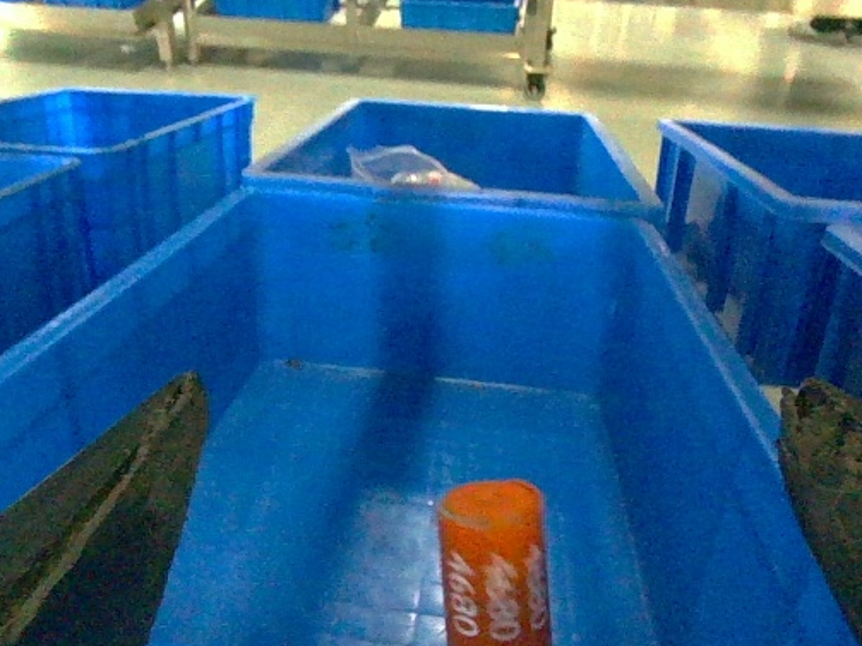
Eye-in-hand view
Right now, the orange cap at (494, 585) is 0.15 m from the gripper tips.
